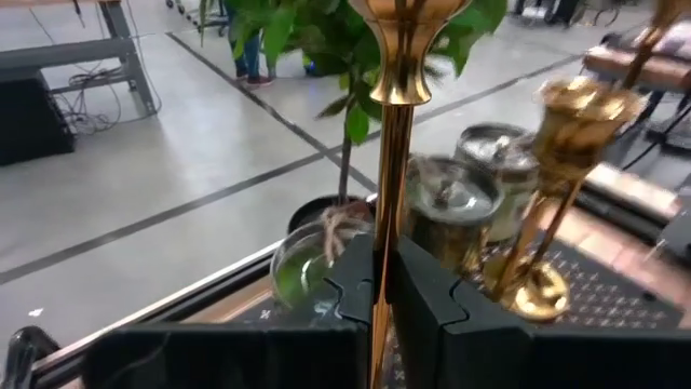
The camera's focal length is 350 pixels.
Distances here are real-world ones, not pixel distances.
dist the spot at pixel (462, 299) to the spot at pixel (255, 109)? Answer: 3065 millimetres
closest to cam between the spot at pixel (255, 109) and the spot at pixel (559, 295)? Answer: the spot at pixel (559, 295)
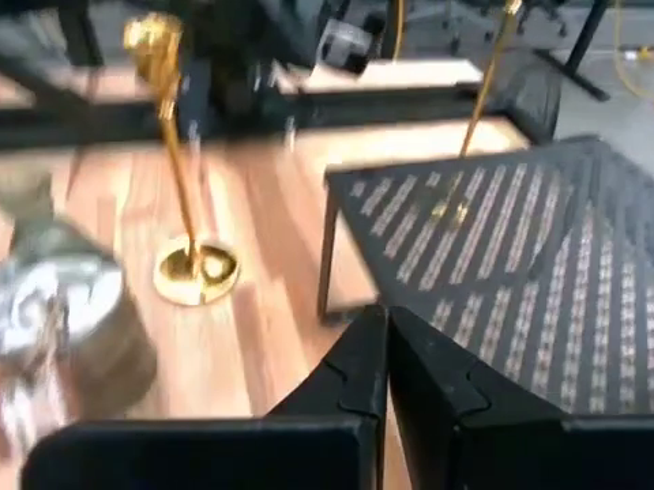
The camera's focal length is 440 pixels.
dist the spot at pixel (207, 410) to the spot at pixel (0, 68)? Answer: 376 millimetres
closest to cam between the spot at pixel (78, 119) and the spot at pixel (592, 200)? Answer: the spot at pixel (592, 200)
